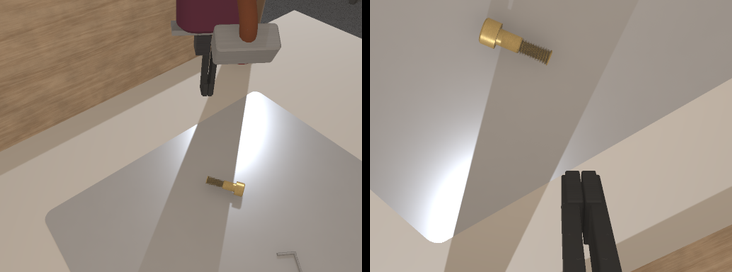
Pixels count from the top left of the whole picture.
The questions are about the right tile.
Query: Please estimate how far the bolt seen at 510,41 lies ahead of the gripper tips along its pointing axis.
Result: About 190 mm, forward only.
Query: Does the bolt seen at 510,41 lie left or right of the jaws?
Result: left
